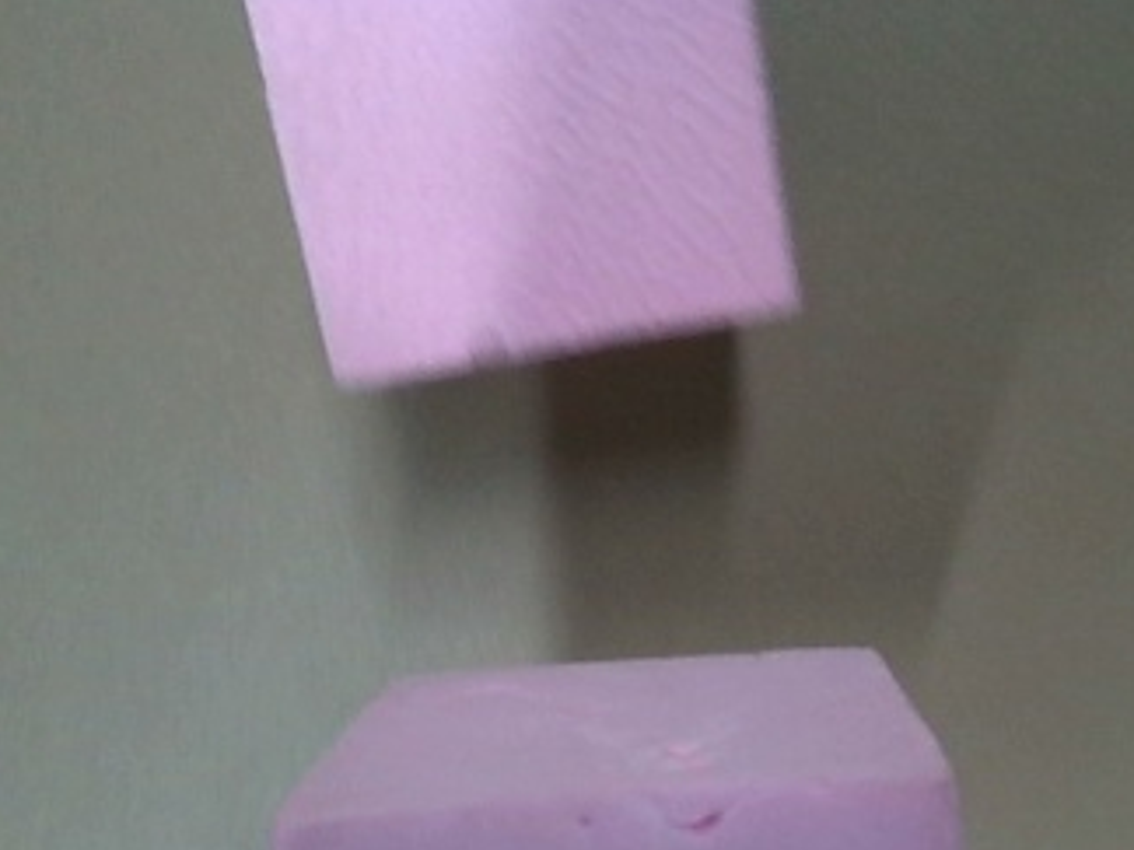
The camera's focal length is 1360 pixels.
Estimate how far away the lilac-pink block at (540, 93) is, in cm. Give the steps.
Actual size: about 5.8 cm
Edge pixels: (278, 135), (762, 59)
Apparent size = sqrt((762 - 278)^2 + (135 - 59)^2) = 490 px
Distance from the camera = focal length * actual size / apparent size = 1360 * 5.8 / 490 = 16.1 cm
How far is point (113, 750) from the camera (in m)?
0.240
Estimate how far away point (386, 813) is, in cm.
11.9
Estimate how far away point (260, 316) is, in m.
0.225
